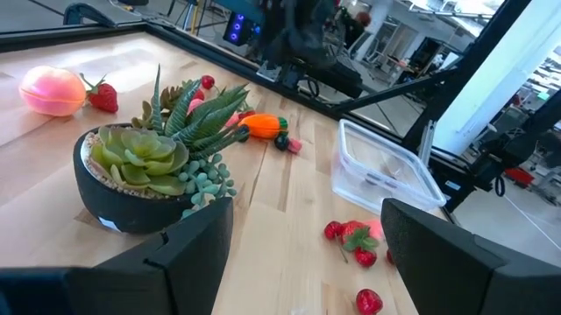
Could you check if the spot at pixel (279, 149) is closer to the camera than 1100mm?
yes
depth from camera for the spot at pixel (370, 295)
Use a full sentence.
From the viewpoint of this photo, the spot at pixel (370, 295) is 263mm away.
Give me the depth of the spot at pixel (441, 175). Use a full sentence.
The distance between the lens and the spot at pixel (441, 175) is 691mm.
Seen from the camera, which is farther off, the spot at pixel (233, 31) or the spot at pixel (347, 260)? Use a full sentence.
Between the spot at pixel (233, 31) and the spot at pixel (347, 260), the greater distance from the camera belongs to the spot at pixel (233, 31).
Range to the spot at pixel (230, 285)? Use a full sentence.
Measured from the camera, the spot at pixel (230, 285) is 229mm away.
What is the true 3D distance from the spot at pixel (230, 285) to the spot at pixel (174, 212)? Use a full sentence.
The straight-line distance between the spot at pixel (230, 285) and the spot at pixel (174, 212) is 80mm.
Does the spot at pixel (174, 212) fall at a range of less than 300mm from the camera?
yes
